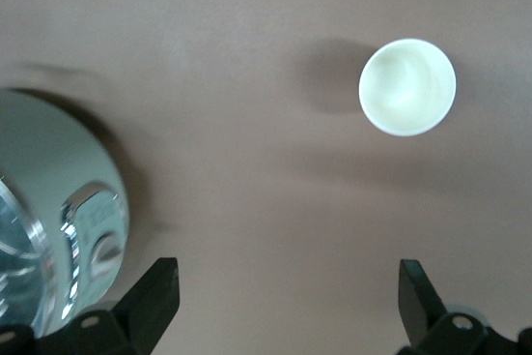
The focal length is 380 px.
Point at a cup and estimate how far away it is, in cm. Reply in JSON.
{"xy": [408, 82], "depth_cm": 32.6}
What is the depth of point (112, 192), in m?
0.351
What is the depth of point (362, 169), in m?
0.400
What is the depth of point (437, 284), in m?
0.429
